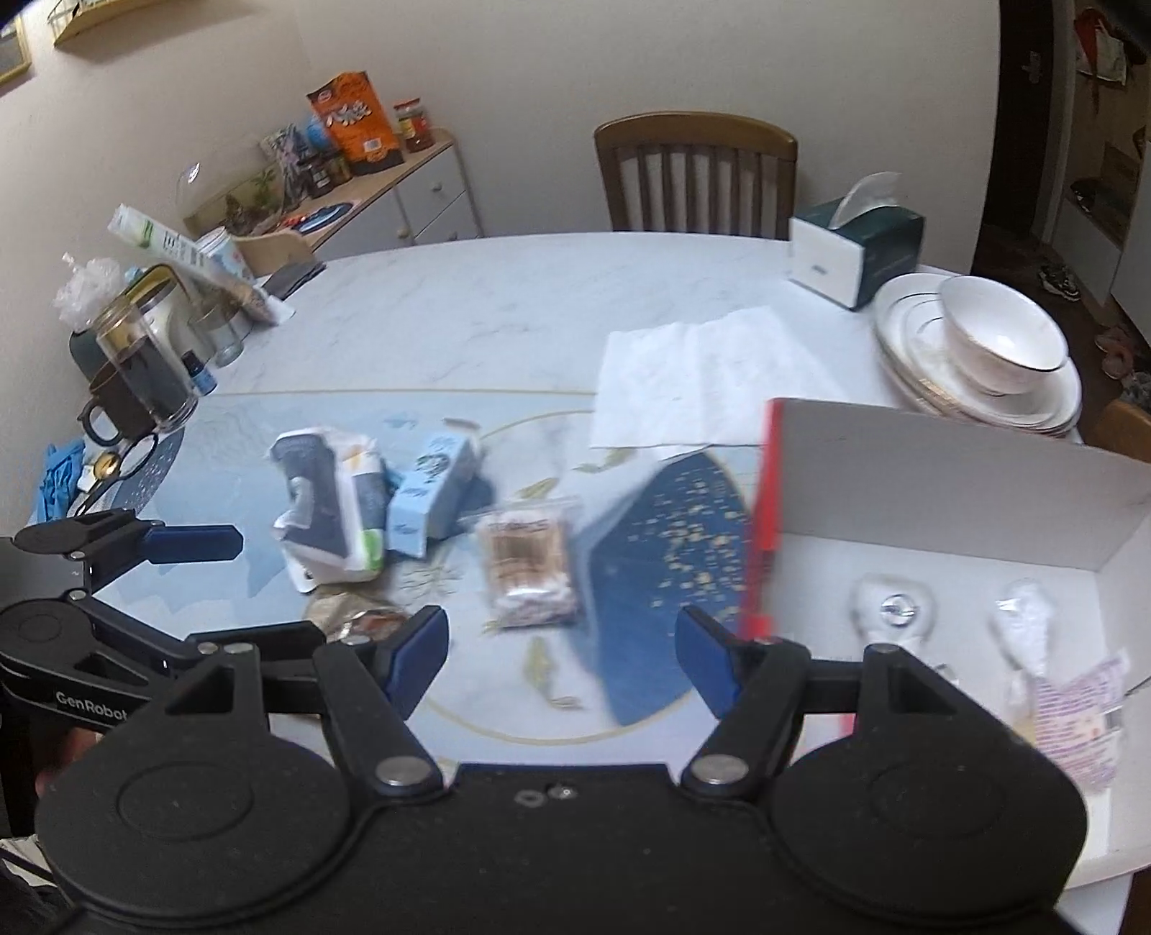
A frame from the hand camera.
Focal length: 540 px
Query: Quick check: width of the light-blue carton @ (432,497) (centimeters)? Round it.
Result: 4 centimeters
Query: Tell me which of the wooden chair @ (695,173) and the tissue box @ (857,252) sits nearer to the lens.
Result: The tissue box
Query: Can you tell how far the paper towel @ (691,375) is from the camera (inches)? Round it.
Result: 16 inches
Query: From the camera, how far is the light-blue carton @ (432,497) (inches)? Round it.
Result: 13 inches
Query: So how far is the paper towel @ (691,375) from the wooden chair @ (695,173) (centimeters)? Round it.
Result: 87 centimeters
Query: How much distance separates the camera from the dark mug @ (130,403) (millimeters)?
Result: 500 millimeters
